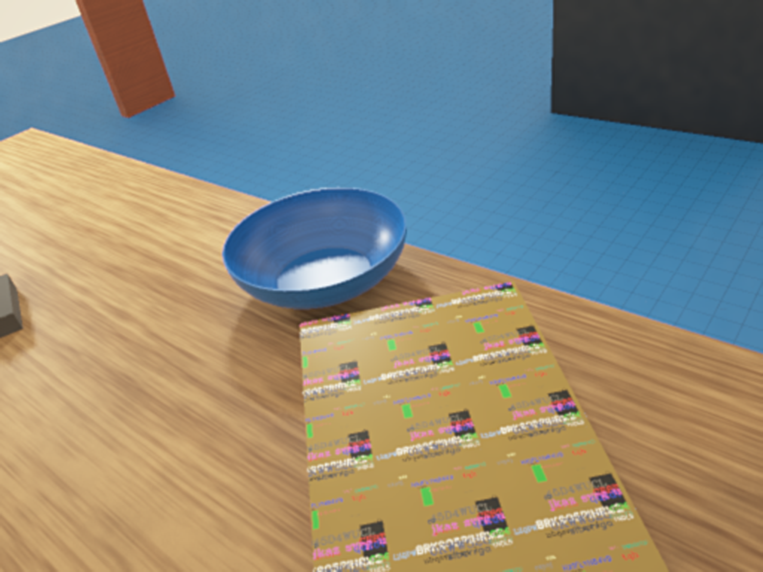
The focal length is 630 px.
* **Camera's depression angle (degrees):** 37
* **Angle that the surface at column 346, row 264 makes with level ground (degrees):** 0
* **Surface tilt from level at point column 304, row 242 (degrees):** 33
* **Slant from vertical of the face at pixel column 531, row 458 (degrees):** 90
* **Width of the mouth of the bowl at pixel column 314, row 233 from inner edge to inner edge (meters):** 0.148
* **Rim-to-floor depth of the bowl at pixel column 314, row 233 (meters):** 0.042
